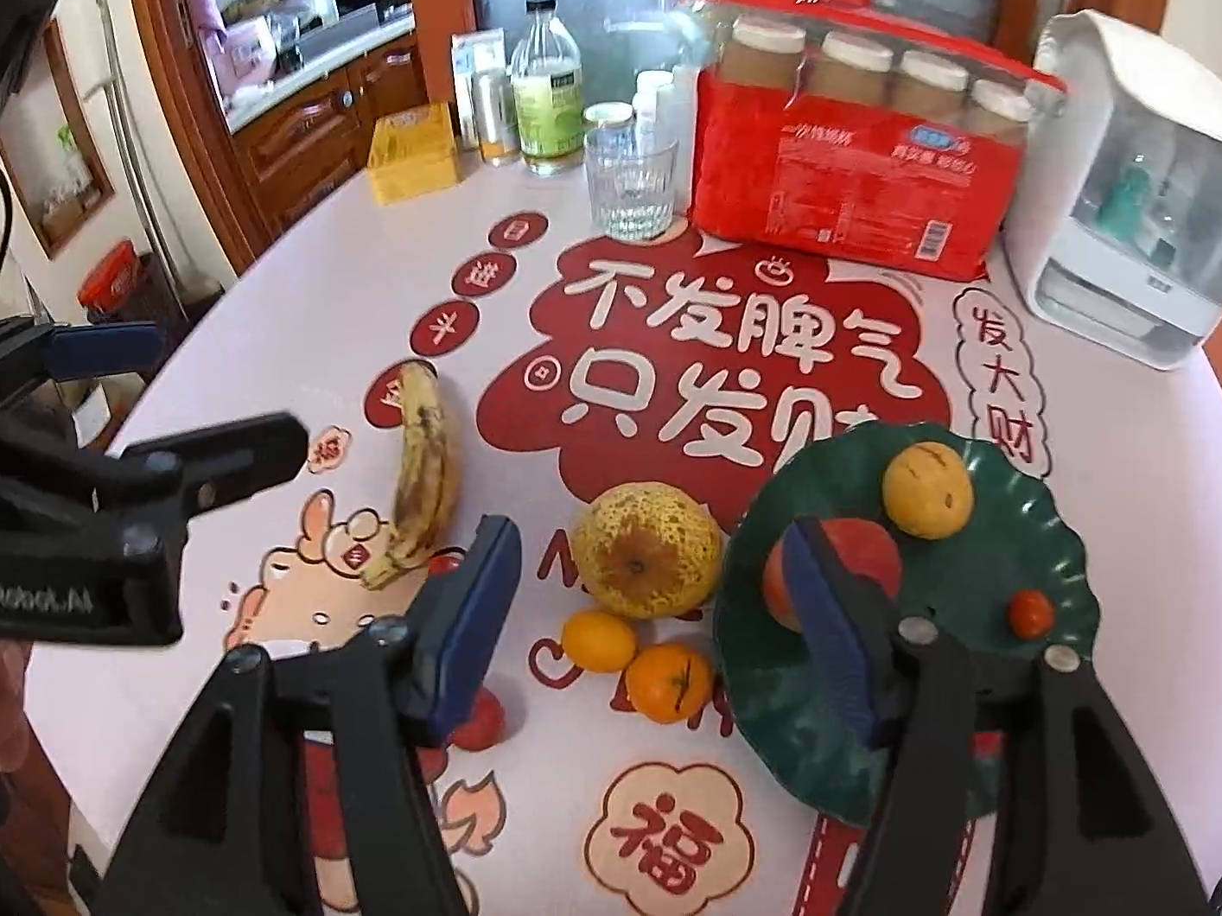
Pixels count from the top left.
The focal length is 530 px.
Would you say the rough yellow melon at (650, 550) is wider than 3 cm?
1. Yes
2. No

1

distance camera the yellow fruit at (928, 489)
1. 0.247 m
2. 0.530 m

1

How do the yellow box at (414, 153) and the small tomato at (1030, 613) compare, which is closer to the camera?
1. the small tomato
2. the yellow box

1

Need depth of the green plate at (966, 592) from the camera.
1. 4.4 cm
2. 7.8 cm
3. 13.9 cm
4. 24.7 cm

4

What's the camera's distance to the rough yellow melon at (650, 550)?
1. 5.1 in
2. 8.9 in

2

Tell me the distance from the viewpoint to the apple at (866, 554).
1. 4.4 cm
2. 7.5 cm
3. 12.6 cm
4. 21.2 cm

4

